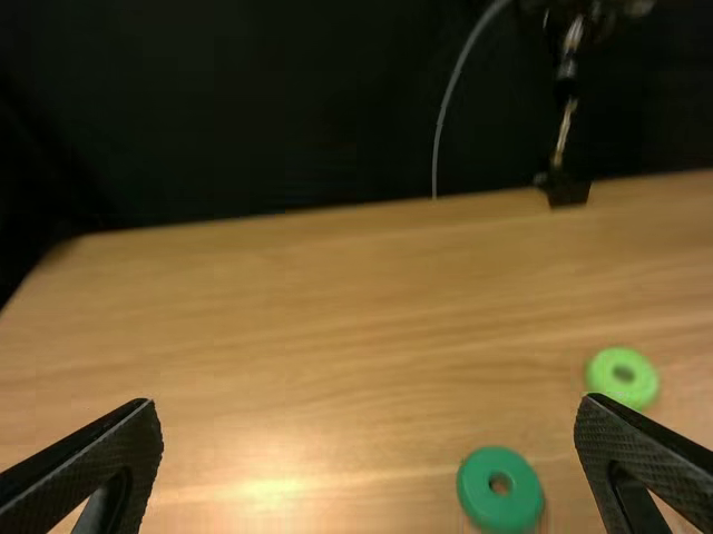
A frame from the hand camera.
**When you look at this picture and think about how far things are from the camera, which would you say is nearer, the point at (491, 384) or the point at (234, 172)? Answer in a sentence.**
The point at (491, 384) is closest.

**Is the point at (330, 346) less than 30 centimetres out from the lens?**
Nope

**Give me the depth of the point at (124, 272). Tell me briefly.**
Maybe 52.8 centimetres.

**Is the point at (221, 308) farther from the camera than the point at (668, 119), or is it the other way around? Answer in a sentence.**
The farther one is the point at (668, 119).

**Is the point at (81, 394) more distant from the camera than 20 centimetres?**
Yep

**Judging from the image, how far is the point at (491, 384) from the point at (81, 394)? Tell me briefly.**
Best guess: 37.4 centimetres.

